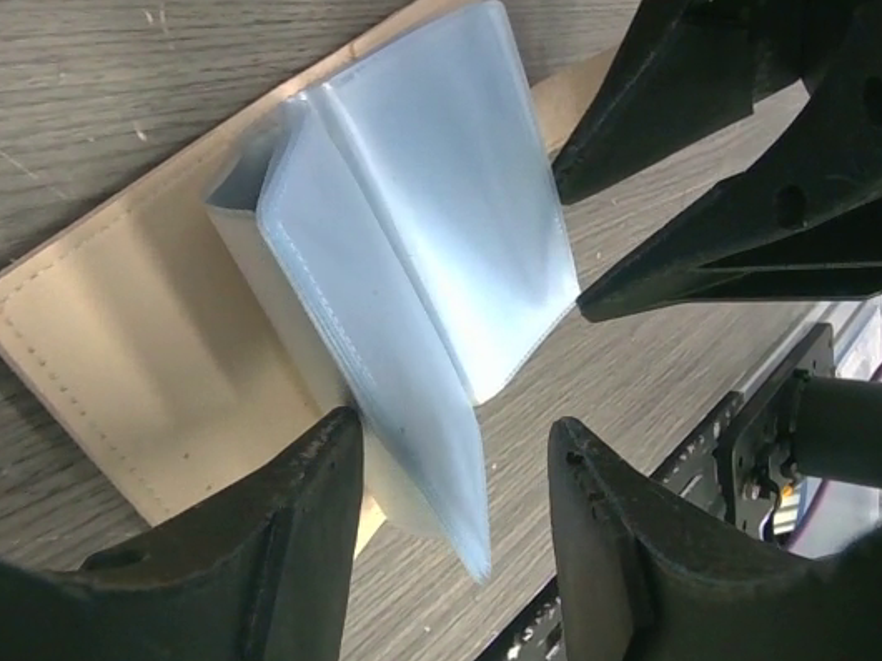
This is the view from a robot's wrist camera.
lateral correction for the beige cover @ 123,320:
Left: 6.3 cm.
jaw tips to the beige cover @ 123,320 forward along the approach axis:
0.9 cm.
